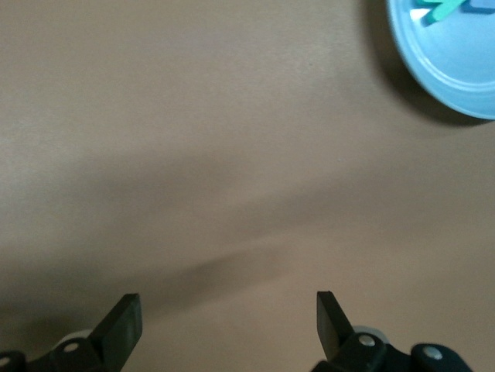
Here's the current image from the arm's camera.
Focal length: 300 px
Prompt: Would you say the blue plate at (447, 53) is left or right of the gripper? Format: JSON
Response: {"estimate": "right"}

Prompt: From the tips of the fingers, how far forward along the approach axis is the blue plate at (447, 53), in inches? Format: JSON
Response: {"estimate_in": 3.2}

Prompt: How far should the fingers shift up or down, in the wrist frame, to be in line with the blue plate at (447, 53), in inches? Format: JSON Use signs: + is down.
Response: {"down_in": -6.0}

